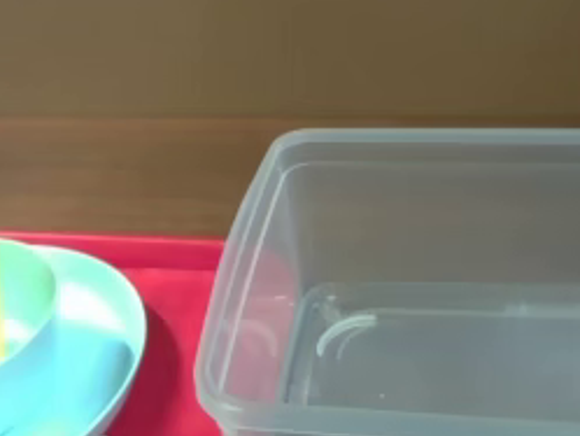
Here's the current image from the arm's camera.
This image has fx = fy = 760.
The spot at (241, 325) and the spot at (105, 145): which one is nearer to the camera? Answer in a sentence. -> Between the spot at (241, 325) and the spot at (105, 145), the one that comes first in depth is the spot at (241, 325).
If you measured from the camera, would the spot at (481, 134) or the spot at (206, 87) be closer? Answer in a sentence. -> The spot at (481, 134) and the spot at (206, 87) differ in depth, and the closer of them is the spot at (481, 134).
How far is the spot at (201, 376) from me, looking through this camera? Answer in a sentence. -> Looking through the camera, the spot at (201, 376) is about 222 mm away.
How far into the scene is the spot at (296, 318), counting from the camera? Answer in a sentence. -> Relative to the camera, the spot at (296, 318) sits at a depth of 384 mm.
distance from camera to the spot at (129, 339)? Answer in a sentence. -> The camera's distance to the spot at (129, 339) comes out to 368 mm.
